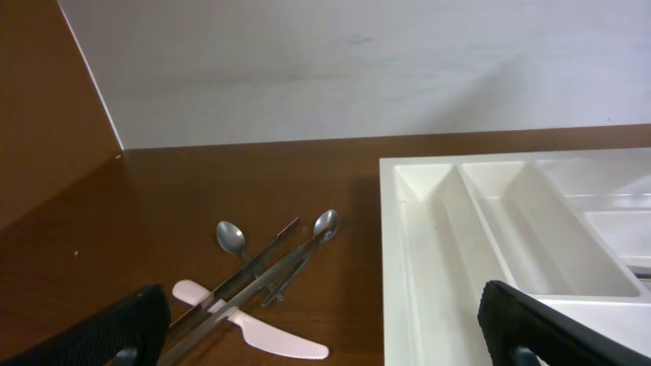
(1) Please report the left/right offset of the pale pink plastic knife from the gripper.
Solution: left: 5.0 cm
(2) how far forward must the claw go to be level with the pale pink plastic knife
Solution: around 11.8 cm
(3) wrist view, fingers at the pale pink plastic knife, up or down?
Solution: down
